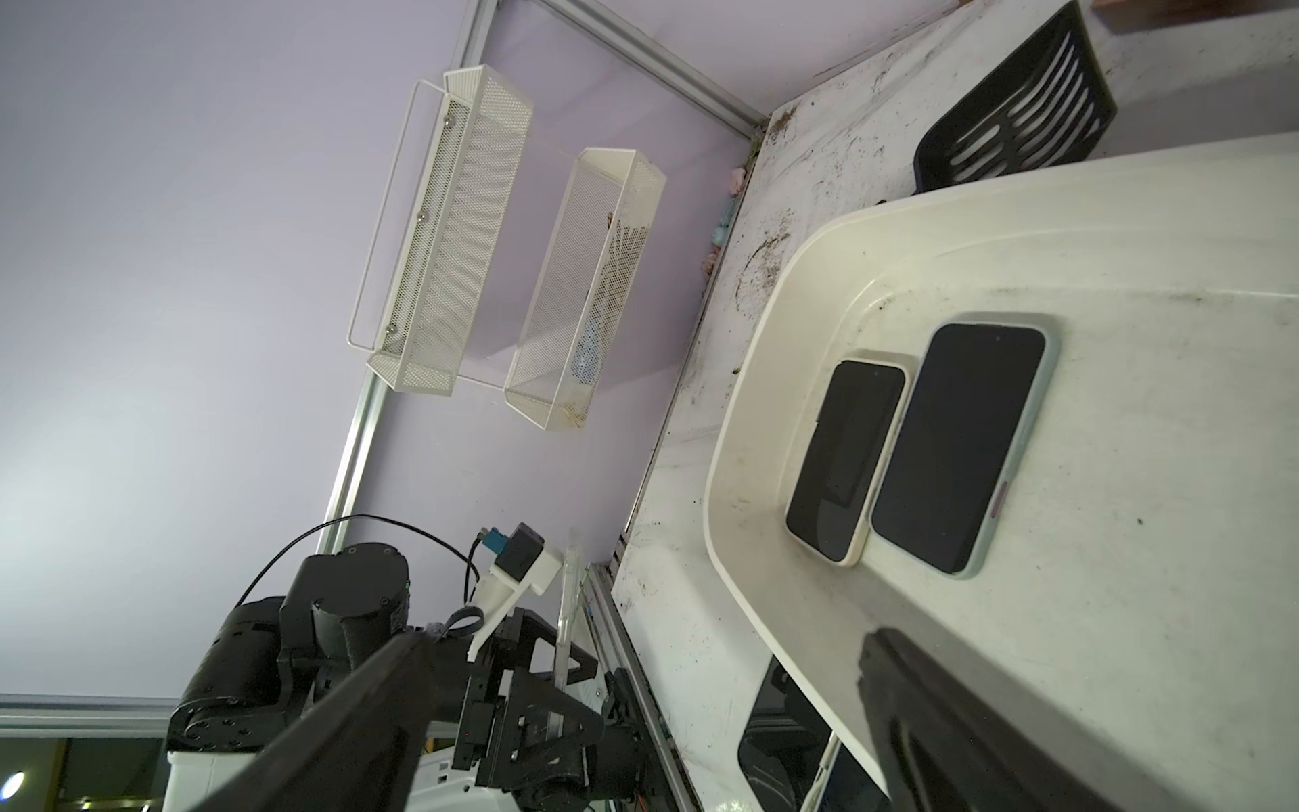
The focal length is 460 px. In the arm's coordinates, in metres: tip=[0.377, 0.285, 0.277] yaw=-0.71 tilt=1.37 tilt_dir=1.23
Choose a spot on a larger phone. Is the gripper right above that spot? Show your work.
Larger phone: at (962, 448)
Going straight down, the gripper lands at: (1169, 735)
Gap right in the image ≈ -0.020 m
Gap up in the image ≈ 0.143 m
Image right, in the arm's axes = (cos(yaw), sin(yaw)) = (cos(-0.71), sin(-0.71)) = (0.758, -0.652)
Image up, in the arm's axes = (-sin(yaw), cos(yaw)) = (0.652, 0.758)
Move = gap right * image right + gap up * image up = -0.020 * (0.758, -0.652) + 0.143 * (0.652, 0.758) = (0.078, 0.121) m
Goal = tip + move = (0.377, 0.285) + (0.078, 0.121) = (0.455, 0.406) m
Distance to move = sqrt(0.078^2 + 0.121^2) = 0.144 m
Lined up (within 0.02 m)? 0.144 >= 0.02, so no
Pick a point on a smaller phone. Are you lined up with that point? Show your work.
Smaller phone: at (844, 461)
Going straight down, the gripper lands at: (1169, 735)
Gap right in the image ≈ -0.102 m
Gap up in the image ≈ 0.179 m
Image right, in the arm's axes = (cos(yaw), sin(yaw)) = (cos(-0.71), sin(-0.71)) = (0.758, -0.652)
Image up, in the arm's axes = (-sin(yaw), cos(yaw)) = (0.652, 0.758)
Move = gap right * image right + gap up * image up = -0.102 * (0.758, -0.652) + 0.179 * (0.652, 0.758) = (0.039, 0.202) m
Goal = tip + move = (0.377, 0.285) + (0.039, 0.202) = (0.416, 0.487) m
Distance to move = sqrt(0.039^2 + 0.202^2) = 0.206 m
Lined up (within 0.02 m)? 0.206 >= 0.02, so no
